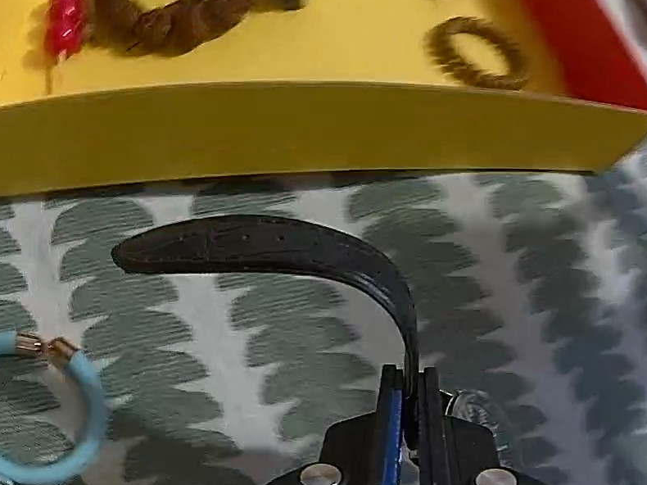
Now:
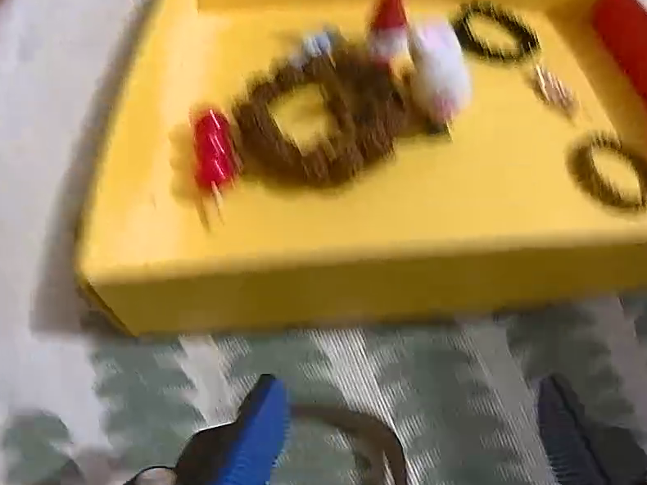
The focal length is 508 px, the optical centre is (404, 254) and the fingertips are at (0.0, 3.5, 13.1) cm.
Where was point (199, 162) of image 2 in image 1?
[48, 26]
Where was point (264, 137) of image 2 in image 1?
[117, 3]
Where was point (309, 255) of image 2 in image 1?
[133, 91]
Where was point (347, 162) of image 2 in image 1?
[190, 19]
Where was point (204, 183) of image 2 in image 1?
[53, 51]
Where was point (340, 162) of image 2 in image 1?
[182, 18]
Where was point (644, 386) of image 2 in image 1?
[499, 268]
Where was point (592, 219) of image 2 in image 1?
[444, 84]
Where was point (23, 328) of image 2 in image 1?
out of view
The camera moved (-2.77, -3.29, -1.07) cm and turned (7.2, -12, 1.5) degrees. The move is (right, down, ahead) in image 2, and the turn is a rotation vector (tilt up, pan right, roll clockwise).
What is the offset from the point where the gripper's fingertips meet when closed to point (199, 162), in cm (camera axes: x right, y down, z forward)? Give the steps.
Match in image 1: (48, 26)
Lens distortion: too large to triangulate
Depth by eye ≈ 23.4 cm
Right of the camera ≈ -10.1 cm
Down from the camera ≈ -4.5 cm
From the fingertips = (right, down, depth) − fingertips = (-10.1, -4.5, 23.4) − (0.0, 3.5, 13.1) = (-10.1, -8.0, 10.3) cm
Between the fingers? no
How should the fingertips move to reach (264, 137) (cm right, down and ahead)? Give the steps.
Match in image 1: (117, 3)
Lens distortion: too large to triangulate
Depth by eye ≈ 24.5 cm
Right of the camera ≈ -7.0 cm
Down from the camera ≈ -5.9 cm
From the fingertips = (right, down, depth) − fingertips = (-7.0, -5.9, 24.5) − (0.0, 3.5, 13.1) = (-7.0, -9.4, 11.4) cm
Between the fingers? no
